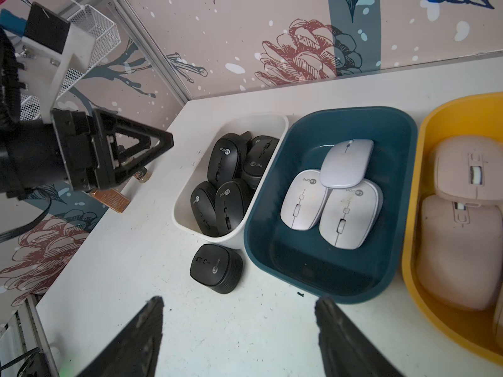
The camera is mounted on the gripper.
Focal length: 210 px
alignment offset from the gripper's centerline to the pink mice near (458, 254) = 19.9 centimeters to the right, 5.1 centimeters down
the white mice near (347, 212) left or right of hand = right
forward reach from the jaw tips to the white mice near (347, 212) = 16.2 centimeters
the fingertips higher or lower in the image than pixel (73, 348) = higher
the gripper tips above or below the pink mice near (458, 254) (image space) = below
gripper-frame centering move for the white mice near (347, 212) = 13.3 centimeters to the right, 5.8 centimeters down
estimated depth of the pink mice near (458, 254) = 19.3 centimeters
